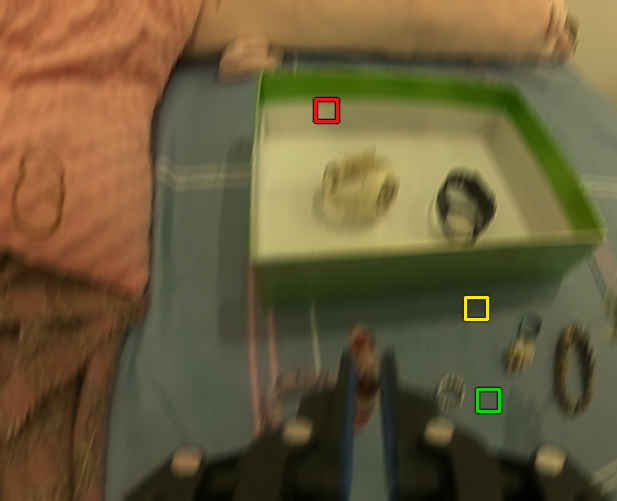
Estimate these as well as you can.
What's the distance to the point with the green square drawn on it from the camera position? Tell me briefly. Looks like 22.3 cm.
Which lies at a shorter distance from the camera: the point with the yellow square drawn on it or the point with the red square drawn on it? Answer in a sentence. The point with the yellow square drawn on it, by the look of it.
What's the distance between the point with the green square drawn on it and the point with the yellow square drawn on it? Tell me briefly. About 7.6 cm apart.
